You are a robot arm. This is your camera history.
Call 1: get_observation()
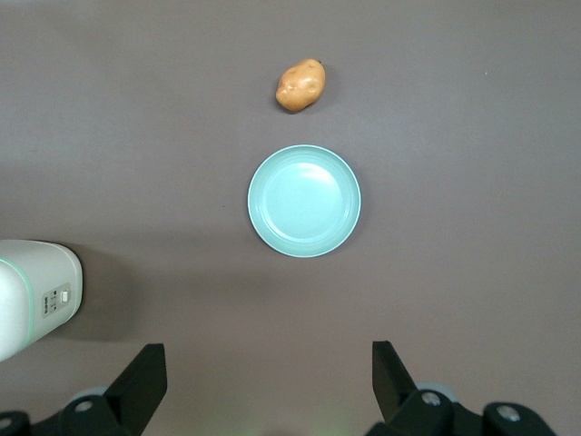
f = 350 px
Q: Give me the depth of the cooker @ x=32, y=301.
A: about 53 cm
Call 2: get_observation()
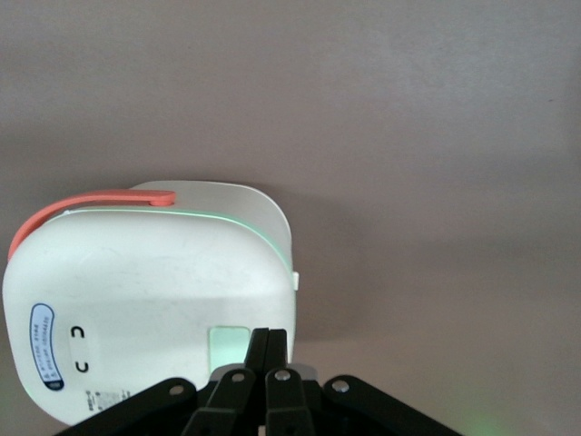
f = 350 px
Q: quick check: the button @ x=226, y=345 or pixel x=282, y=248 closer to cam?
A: the button @ x=226, y=345
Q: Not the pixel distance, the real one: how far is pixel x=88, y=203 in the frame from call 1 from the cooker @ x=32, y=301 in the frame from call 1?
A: about 20 cm
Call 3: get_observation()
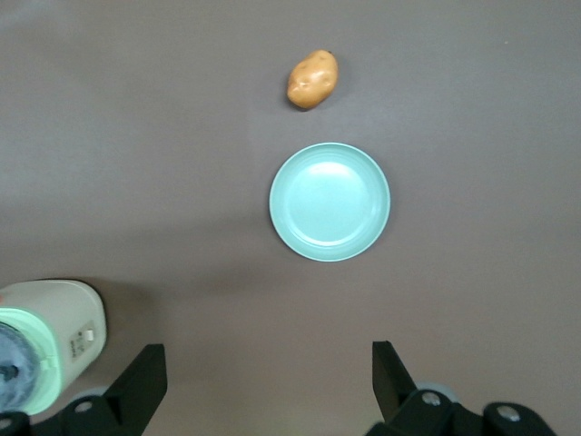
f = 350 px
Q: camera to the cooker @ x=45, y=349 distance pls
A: about 47 cm
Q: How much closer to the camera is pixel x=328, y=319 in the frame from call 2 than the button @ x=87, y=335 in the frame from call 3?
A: 15 cm
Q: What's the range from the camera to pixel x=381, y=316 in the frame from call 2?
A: about 41 cm
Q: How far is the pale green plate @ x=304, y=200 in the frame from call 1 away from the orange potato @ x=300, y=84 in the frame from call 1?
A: about 19 cm
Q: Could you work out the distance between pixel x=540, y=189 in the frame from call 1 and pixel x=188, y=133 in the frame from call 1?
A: about 64 cm
